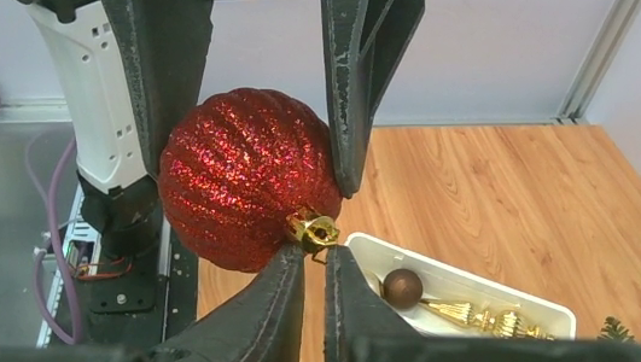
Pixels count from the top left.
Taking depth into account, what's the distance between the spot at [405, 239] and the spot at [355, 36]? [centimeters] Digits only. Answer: 58.7
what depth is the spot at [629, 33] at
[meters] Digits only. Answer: 0.857
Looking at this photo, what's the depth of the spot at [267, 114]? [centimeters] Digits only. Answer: 15.4
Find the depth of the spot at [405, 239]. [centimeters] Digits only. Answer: 70.4
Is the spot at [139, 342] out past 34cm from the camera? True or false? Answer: True
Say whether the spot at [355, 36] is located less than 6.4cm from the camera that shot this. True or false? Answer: False
